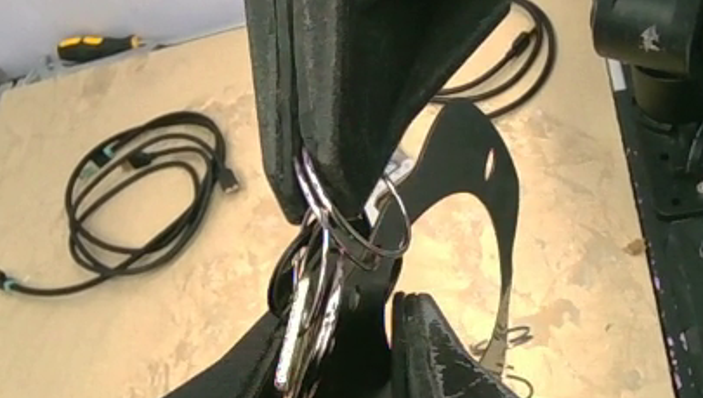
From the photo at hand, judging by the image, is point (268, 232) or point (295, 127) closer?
point (295, 127)

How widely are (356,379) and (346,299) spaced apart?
0.044 ft

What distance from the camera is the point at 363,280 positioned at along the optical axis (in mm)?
132

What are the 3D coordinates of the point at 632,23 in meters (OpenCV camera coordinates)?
(0.176, -0.109, 0.453)

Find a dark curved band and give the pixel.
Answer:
[457,152]

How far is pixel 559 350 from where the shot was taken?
497 mm

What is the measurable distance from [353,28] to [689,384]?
1.366 ft

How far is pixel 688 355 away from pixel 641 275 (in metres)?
0.07

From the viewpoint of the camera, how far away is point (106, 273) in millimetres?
680

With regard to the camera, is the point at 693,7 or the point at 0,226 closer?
the point at 693,7

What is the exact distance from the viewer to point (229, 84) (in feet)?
2.58

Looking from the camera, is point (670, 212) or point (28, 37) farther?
point (28, 37)

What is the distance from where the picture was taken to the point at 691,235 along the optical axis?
501mm

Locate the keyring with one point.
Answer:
(301, 313)

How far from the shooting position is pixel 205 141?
74.6cm

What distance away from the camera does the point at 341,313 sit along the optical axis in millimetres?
129

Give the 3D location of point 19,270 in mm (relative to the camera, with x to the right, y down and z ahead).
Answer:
(-320, 69, 743)

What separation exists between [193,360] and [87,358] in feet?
0.35

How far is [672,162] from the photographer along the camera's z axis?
0.53m
